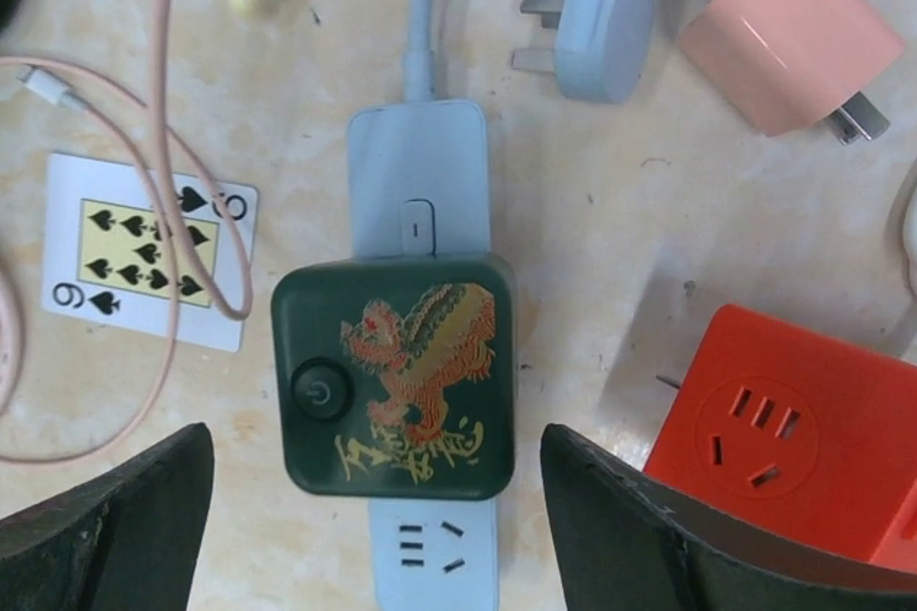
> Approaching the red cube socket to sweep it over to the white adapter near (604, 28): come at it from the left or right, in camera terms?
right
> If you packed items into a bag while scanning the picture left to right, would the red cube socket go in after the white adapter?
yes
